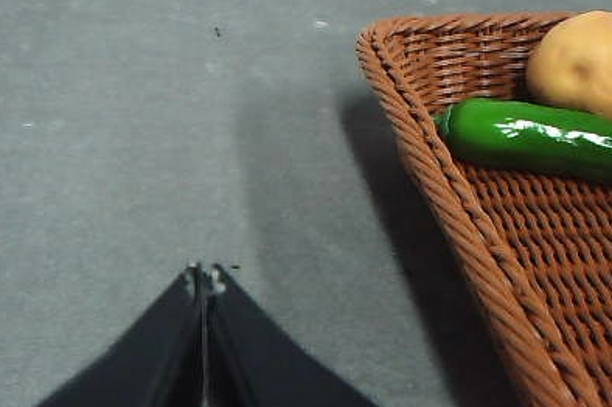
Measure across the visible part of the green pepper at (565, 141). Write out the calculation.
Real span ~ 3.0 cm
Opposite edges: (559, 174), (572, 110)
Span in the image = sqrt((572 - 559)**2 + (174 - 110)**2) = 65 px
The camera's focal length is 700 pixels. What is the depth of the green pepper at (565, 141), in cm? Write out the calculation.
Depth = focal length * real span / span in the image = 700 * 3.0 / 65 = 32.3 cm
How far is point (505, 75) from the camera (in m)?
0.381
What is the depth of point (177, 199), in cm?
34.8
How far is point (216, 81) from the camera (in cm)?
45.2
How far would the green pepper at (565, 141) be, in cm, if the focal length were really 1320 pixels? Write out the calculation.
Depth = focal length * real span / span in the image = 1320 * 3.0 / 65 = 60.9 cm
